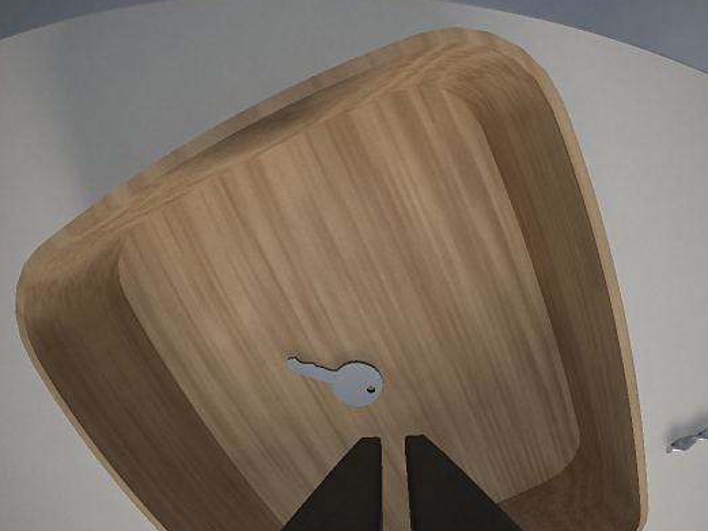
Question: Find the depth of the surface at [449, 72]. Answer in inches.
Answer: 5.4

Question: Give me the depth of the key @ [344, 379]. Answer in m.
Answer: 0.196

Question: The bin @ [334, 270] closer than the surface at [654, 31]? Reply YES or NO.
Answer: YES.

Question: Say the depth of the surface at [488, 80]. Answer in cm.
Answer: 12.7

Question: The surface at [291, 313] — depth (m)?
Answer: 0.192

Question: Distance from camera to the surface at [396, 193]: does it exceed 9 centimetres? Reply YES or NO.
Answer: YES.

